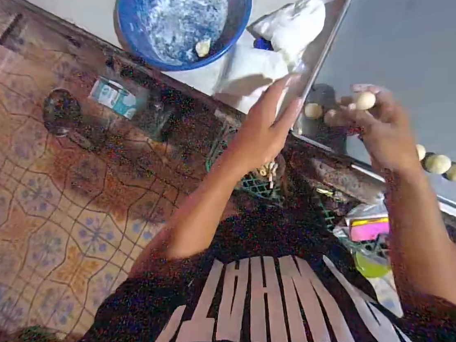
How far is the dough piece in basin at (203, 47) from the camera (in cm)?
53.9
